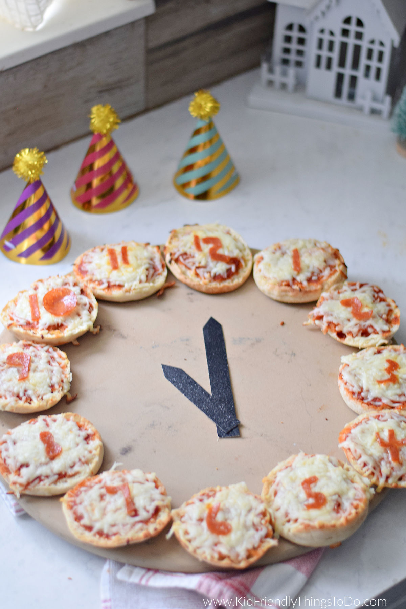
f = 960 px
Can you tell if the teal striped party hat located at (205,156) is closer to the camera than the black paper clock hand located at (218,383)? Yes or no?
=> No.
Can you tell if the spot at (151,415) is closer to the camera than the party hat located at (103,169)? Yes or no?
=> Yes.
Can you tell if the spot at (295,284) is closer to the camera than the english muffin pizza located at (315,500)? Yes or no?
=> No.
How far off is the spot at (355,482) from whoever took this picture in centimetres?
=> About 81.0 cm.
please estimate depth for the spot at (78,480)
[centimetres]
=> About 81.1 cm.
